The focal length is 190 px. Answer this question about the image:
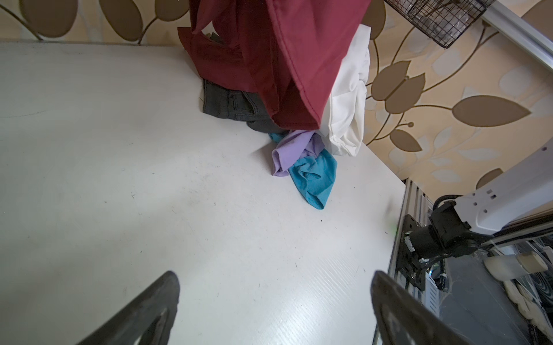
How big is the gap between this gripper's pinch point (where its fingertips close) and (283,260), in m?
0.232

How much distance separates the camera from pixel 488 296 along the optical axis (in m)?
0.526

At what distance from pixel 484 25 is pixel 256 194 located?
70.2cm

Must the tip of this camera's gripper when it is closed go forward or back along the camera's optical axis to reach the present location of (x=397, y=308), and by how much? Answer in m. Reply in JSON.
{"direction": "back", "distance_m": 0.020}

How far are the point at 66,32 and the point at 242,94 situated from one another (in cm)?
32.9

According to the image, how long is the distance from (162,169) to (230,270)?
176 mm

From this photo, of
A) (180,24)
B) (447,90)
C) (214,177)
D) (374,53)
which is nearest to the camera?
(214,177)

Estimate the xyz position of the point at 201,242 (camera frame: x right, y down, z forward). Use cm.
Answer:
(-10.3, 9.2, 26.8)

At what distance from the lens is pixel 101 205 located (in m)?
0.238

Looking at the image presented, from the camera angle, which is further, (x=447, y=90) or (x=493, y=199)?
(x=447, y=90)

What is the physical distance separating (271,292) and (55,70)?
1.530 feet

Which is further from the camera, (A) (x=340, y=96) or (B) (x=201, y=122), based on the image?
(B) (x=201, y=122)

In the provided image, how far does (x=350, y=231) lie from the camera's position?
41.7cm

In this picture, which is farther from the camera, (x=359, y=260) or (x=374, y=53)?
(x=374, y=53)

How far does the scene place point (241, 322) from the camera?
239 mm

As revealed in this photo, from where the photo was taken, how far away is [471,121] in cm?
57.8

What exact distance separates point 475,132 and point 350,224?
1.685ft

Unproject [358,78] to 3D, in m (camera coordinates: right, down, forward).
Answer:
(0.149, -0.157, 0.348)

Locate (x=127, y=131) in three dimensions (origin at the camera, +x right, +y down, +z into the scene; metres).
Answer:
(-0.236, -0.060, 0.306)

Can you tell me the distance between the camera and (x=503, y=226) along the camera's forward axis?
13.54 inches

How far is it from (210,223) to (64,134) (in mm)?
226

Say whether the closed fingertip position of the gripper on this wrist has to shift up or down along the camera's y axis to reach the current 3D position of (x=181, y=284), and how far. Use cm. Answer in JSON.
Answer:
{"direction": "down", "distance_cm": 7.7}

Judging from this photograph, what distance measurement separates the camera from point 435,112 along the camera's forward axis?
0.616 m

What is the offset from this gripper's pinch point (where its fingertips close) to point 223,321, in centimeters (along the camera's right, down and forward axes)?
(-6.2, 11.8, 13.8)

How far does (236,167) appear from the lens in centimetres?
36.7

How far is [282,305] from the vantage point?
0.272 metres

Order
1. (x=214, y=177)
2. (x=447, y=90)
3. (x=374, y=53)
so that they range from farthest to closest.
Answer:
(x=374, y=53) → (x=447, y=90) → (x=214, y=177)
